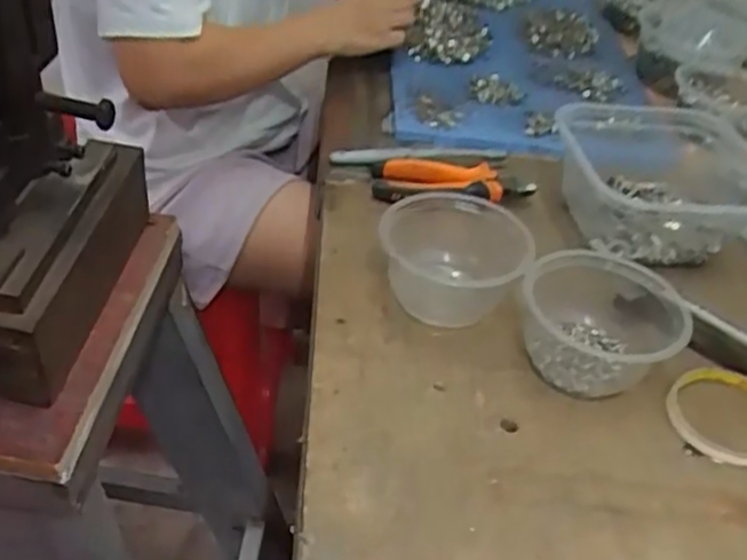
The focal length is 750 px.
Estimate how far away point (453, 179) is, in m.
0.71
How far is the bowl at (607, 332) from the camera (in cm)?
56.7
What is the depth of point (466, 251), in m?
0.55
